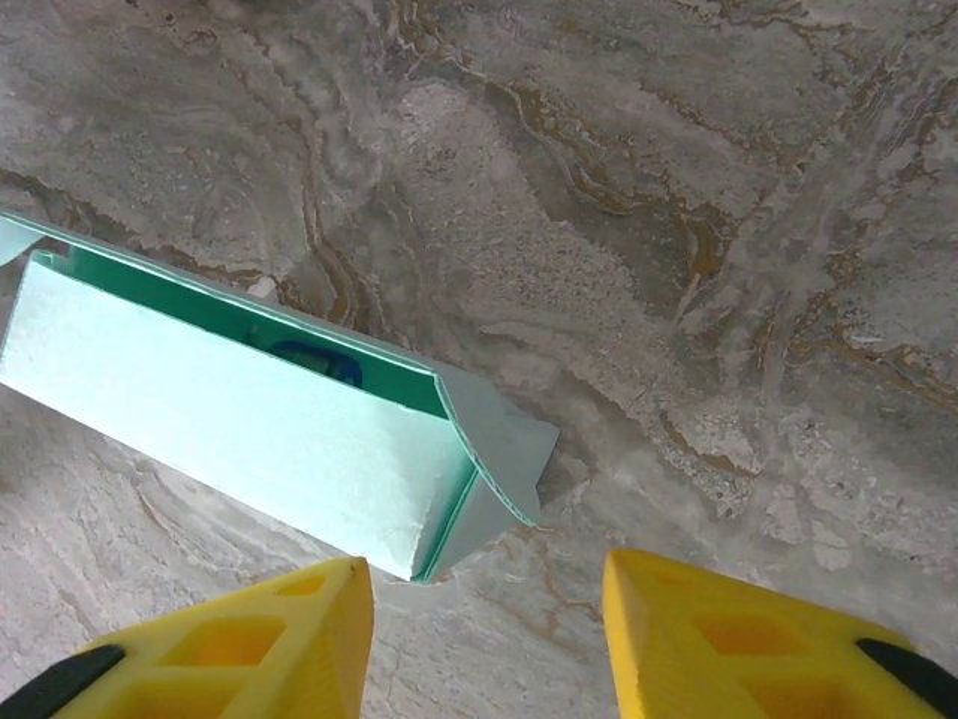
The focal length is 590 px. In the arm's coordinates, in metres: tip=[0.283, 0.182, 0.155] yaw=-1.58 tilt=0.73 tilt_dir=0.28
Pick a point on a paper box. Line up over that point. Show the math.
Paper box: pixel (386, 453)
Spot straight below the gripper: (576, 539)
Offset right in the picture ≈ -0.032 m
Offset up in the picture ≈ 0.025 m
Picture right, in the arm's axes = (cos(yaw), sin(yaw)) = (cos(-1.58), sin(-1.58)) = (-0.009, -1.000)
Picture up, in the arm's axes = (-sin(yaw), cos(yaw)) = (1.000, -0.009)
Move = offset right × picture right + offset up × picture up = -0.032 × (-0.009, -1.000) + 0.025 × (1.000, -0.009) = (0.025, 0.032) m
Target = tip + move = (0.283, 0.182) + (0.025, 0.032) = (0.308, 0.214) m
Length of the move = √(0.025² + 0.032²) = 0.041 m
Lined up before moving (within 0.02 m)? 0.041 ≥ 0.02, so no
